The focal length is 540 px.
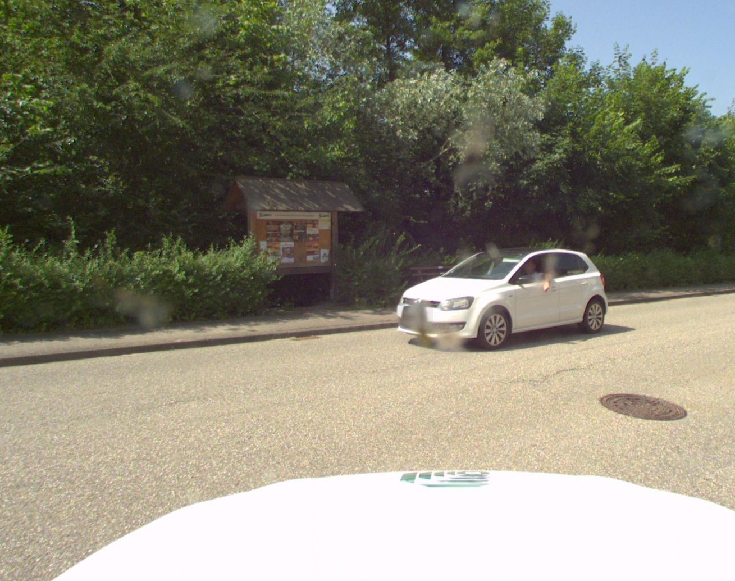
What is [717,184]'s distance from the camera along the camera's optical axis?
790 inches

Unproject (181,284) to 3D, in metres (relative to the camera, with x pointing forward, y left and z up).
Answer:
(9.42, 2.97, 0.12)

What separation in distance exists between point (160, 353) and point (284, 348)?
61.5 inches

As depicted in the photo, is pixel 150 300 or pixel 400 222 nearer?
pixel 150 300

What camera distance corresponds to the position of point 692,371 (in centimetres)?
636

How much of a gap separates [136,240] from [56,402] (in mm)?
6427

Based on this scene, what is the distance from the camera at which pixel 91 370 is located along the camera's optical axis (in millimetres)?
6701

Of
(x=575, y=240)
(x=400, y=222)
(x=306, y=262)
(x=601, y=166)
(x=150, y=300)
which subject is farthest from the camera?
(x=575, y=240)

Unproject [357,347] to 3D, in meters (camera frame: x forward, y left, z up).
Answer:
(7.86, 0.08, -0.79)

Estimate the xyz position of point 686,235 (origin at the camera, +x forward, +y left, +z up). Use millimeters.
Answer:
(23688, -15020, 2539)

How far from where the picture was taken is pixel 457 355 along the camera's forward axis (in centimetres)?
710

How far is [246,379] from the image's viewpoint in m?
6.05

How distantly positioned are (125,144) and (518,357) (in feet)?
27.3

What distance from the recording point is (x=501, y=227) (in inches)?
833

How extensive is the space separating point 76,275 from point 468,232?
13.5 m

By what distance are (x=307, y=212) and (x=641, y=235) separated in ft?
42.9

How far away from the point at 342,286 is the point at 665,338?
22.3 feet

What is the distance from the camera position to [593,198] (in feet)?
52.6

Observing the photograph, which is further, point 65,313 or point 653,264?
point 653,264

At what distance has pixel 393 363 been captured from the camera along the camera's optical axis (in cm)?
674

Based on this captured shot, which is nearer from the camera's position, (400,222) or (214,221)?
(214,221)

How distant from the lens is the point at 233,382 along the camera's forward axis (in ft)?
19.5

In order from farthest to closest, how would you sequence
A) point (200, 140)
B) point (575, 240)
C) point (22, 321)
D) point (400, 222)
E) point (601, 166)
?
1. point (575, 240)
2. point (601, 166)
3. point (400, 222)
4. point (200, 140)
5. point (22, 321)
